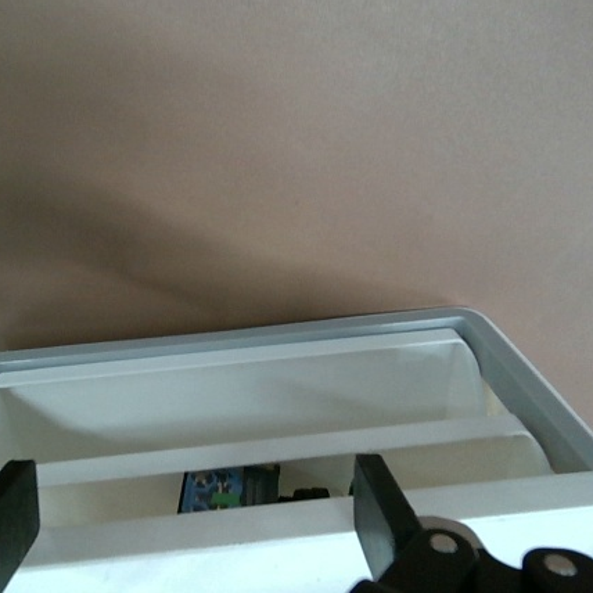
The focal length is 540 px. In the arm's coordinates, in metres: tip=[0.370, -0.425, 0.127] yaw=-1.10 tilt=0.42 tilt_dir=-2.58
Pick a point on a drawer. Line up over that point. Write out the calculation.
Drawer: pixel (229, 406)
Going straight down, the gripper lands at: (202, 262)
Error right in the image ≈ 0.012 m
Error up in the image ≈ -0.072 m
Image right, in the arm's axes = (cos(yaw), sin(yaw)) = (cos(-1.10), sin(-1.10)) = (0.454, -0.891)
Image up, in the arm's axes = (-sin(yaw), cos(yaw)) = (0.891, 0.454)
Move = error right × image right + error up × image up = 0.012 × (0.454, -0.891) + (-0.072) × (0.891, 0.454) = (-0.059, -0.043) m
Goal = tip + move = (0.370, -0.425) + (-0.059, -0.043) = (0.311, -0.468) m
Length of the move = √((-0.059)² + (-0.043)²) = 0.073 m
Lined up already (within 0.02 m)? 0.073 ≥ 0.02, so no
